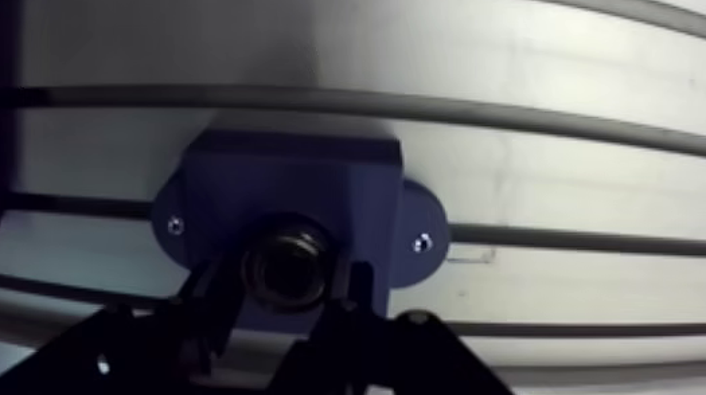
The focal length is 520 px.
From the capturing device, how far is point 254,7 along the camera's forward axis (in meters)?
0.17

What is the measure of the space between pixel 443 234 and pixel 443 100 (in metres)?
0.05

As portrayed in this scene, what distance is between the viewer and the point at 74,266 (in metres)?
0.22

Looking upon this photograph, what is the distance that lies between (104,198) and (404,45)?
0.14 meters

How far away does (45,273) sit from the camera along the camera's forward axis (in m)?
0.22

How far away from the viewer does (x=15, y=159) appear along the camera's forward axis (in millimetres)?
199

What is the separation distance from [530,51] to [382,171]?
70mm

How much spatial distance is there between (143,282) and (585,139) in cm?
20.1

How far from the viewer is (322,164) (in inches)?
6.70

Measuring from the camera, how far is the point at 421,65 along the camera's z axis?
0.18m

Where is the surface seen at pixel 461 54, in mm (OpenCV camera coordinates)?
(38, -51, 174)

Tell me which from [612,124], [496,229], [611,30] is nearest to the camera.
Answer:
[611,30]

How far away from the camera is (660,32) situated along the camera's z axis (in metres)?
0.16

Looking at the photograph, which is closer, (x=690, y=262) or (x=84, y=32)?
(x=84, y=32)

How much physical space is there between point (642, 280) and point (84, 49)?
0.26m

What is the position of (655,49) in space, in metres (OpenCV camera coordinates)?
(0.115, -0.058, 0.167)

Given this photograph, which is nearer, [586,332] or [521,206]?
[521,206]

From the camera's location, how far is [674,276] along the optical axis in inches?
8.26

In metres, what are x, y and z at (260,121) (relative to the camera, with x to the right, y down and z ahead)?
(-0.034, -0.028, 0.188)

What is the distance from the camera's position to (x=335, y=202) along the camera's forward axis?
174 mm

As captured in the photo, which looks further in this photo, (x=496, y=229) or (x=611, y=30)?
(x=496, y=229)

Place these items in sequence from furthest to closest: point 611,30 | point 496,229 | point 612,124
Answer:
point 496,229
point 612,124
point 611,30

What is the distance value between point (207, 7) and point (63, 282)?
15.3 centimetres
